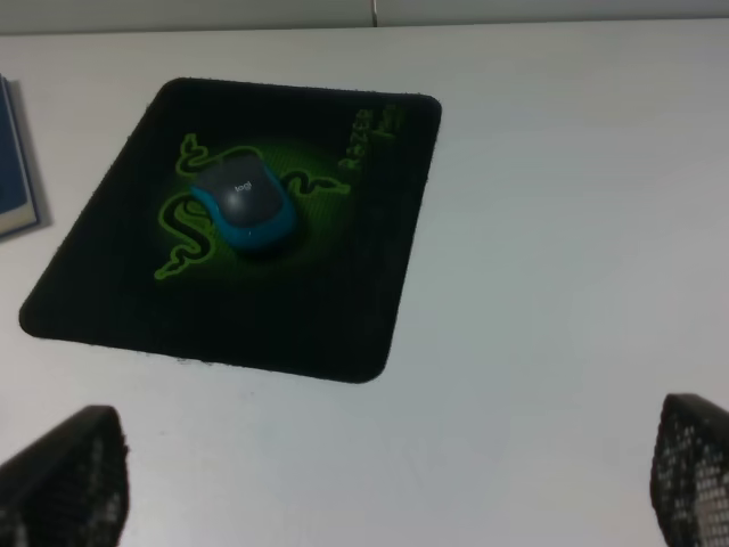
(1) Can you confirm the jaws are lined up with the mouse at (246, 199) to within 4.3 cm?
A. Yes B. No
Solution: B
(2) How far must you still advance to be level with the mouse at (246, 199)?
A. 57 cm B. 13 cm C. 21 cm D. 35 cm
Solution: D
